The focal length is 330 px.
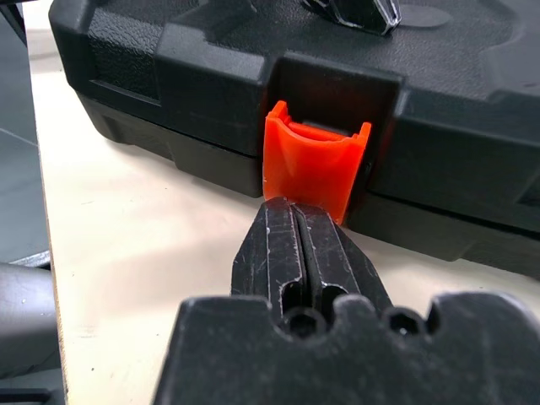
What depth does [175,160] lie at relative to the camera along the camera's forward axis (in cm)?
14.1

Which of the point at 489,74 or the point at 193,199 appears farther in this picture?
the point at 193,199

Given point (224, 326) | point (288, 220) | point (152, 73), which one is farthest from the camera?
point (152, 73)

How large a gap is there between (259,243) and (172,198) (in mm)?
87

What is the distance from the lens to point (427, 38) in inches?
4.12

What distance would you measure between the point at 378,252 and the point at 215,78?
81mm

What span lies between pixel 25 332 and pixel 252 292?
0.30 metres

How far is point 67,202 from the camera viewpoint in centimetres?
14.5

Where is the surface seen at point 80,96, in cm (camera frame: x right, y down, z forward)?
(-7.4, -4.3, 13.3)

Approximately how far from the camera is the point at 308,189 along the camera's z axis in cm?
9.7

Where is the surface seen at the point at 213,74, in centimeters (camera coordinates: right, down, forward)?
(-1.5, -3.7, 9.6)

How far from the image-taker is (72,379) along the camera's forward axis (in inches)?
3.94

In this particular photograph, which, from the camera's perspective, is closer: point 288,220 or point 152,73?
point 288,220

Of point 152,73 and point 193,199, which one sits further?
point 193,199

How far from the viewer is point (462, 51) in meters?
0.10

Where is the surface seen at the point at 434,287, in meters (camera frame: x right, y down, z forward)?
(0.058, 0.029, 0.114)

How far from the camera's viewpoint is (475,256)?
114mm

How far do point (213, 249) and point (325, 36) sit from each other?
0.280 feet

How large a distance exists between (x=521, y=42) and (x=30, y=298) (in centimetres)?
36.2

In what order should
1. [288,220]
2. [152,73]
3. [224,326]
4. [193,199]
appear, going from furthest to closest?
[193,199]
[152,73]
[288,220]
[224,326]

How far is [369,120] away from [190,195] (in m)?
0.09

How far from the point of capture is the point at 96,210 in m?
0.14

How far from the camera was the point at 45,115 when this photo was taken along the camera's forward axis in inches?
7.36
